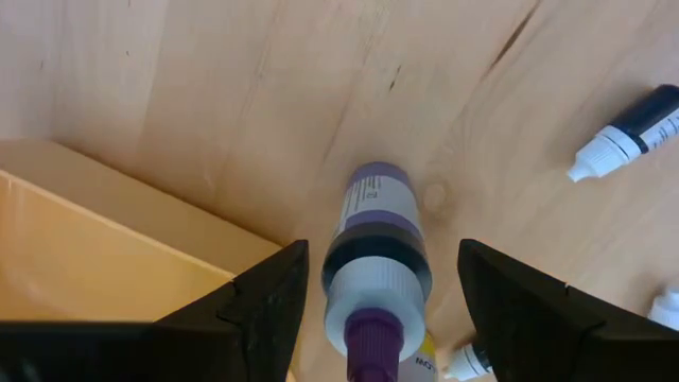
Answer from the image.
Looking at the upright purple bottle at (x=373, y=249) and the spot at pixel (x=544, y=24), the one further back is the spot at pixel (x=544, y=24).
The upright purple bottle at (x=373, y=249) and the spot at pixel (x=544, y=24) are 12 cm apart.
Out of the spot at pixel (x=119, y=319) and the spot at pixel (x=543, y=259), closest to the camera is the spot at pixel (x=543, y=259).
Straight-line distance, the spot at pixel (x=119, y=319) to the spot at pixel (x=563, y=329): 26 cm.
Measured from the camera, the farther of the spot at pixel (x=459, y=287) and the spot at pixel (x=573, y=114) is the spot at pixel (x=459, y=287).
